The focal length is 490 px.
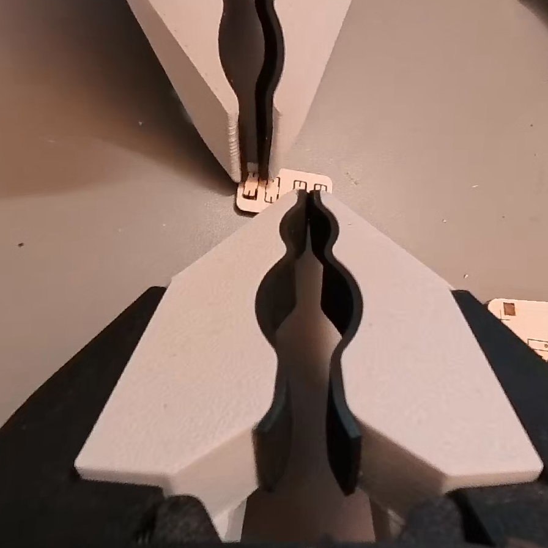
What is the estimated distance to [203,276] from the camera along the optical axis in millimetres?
99

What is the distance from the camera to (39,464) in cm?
6.9

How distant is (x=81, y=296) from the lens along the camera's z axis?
13.9 centimetres

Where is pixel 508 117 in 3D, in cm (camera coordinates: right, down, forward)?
(9.0, -6.1, 17.9)

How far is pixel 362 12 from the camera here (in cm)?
17.7

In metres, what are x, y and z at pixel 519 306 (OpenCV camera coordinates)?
(0.082, 0.010, 0.160)

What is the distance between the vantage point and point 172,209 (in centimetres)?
14.9

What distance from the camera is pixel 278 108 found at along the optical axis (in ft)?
0.438

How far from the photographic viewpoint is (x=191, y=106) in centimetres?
13.4

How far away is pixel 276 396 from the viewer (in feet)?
0.247

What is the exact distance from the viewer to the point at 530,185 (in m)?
0.175
